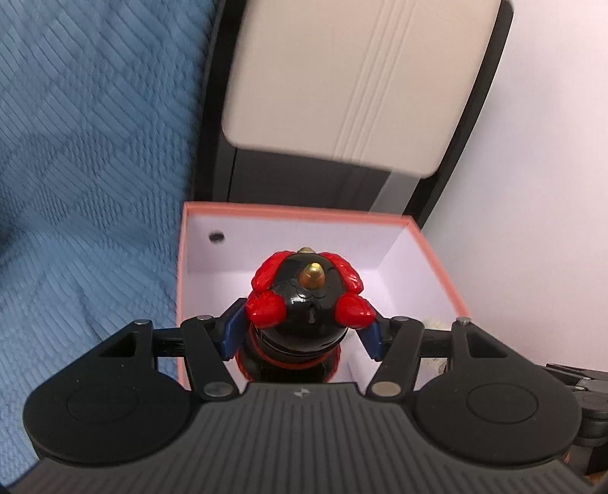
Query: How far into the scene is the blue quilted bed cover at column 84, row 171, counting from the camera? No need to be exact.
Result: 235 mm
Query: Which sits further from the lens, the surface at column 336, row 233 or the surface at column 181, row 143?
Result: The surface at column 336, row 233
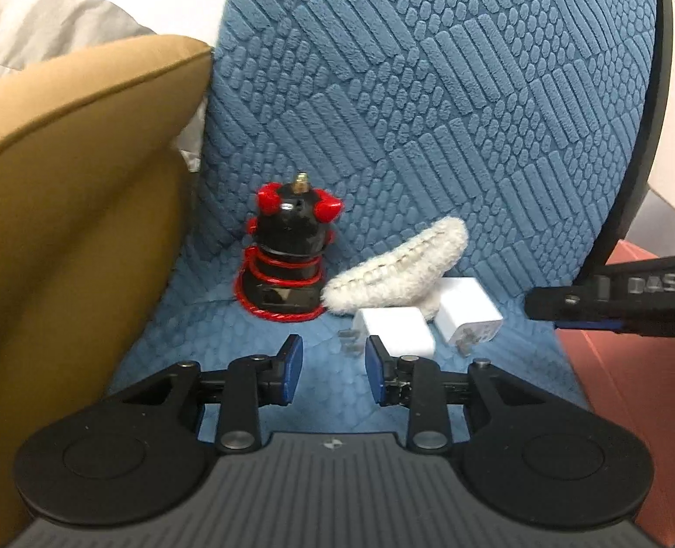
Query: How far into the scene is the tan cushion at column 74, row 220, counting from the camera? No need to be exact.
Result: 94 mm
Query: Which sits further from the lens, the surface at column 571, row 274 or the blue quilted seat at column 230, row 340?
Result: The surface at column 571, row 274
